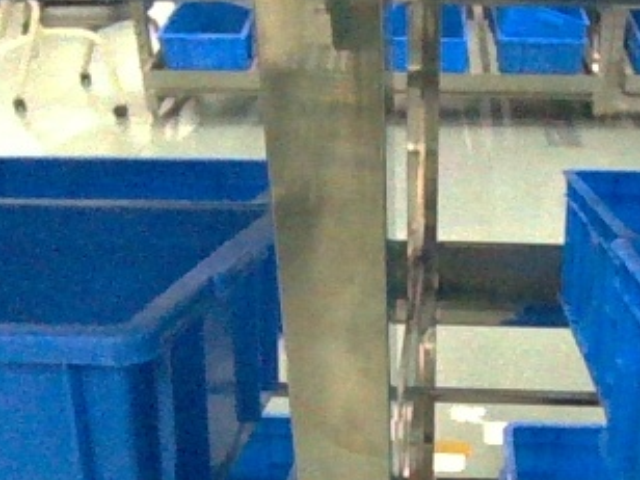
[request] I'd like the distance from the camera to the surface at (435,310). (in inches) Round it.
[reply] About 43 inches from the camera.
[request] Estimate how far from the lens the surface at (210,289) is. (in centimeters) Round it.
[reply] It's about 53 centimeters away.
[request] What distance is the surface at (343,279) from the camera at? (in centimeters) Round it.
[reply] Estimated at 29 centimeters.
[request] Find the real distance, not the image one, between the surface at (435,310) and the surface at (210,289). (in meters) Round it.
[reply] Straight line: 0.62 meters.
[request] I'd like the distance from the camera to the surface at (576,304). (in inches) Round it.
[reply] Looks like 36 inches.
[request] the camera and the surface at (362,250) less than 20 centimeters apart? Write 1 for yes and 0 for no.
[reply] 0
